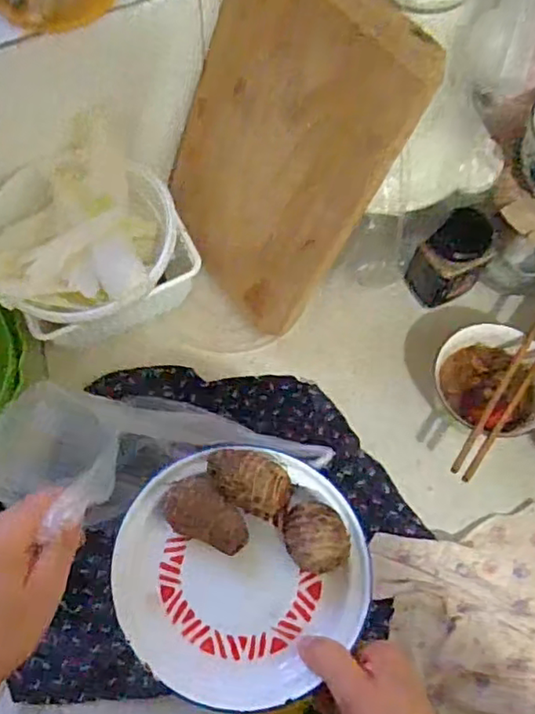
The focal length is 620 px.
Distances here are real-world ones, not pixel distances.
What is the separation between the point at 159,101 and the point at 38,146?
117 millimetres

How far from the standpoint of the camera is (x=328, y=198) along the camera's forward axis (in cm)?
52.7

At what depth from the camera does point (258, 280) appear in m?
0.61

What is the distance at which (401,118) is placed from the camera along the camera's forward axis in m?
0.46

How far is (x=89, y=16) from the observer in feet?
1.67

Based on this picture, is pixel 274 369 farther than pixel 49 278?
Yes

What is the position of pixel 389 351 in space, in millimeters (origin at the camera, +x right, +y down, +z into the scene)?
(123, -4, 649)

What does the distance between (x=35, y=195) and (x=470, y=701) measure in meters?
0.59

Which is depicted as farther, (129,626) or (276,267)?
(276,267)

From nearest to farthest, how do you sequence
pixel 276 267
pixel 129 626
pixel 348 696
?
1. pixel 348 696
2. pixel 129 626
3. pixel 276 267

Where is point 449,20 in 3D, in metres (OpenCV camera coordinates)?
(0.128, -0.237, 0.485)

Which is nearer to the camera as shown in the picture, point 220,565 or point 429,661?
point 220,565

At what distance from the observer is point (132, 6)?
518 millimetres

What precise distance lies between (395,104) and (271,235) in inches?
6.33

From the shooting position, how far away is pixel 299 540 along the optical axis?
1.235 ft

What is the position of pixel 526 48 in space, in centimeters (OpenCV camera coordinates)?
(17.4, -20.6, 46.3)

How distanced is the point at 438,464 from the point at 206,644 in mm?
317

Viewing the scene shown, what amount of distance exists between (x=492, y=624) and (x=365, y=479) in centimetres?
16.3

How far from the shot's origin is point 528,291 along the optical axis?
2.209ft

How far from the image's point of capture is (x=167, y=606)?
1.248 feet

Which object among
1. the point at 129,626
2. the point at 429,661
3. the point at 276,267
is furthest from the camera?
the point at 276,267

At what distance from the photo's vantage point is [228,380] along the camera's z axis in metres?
0.64

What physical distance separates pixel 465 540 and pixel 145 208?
0.43 meters
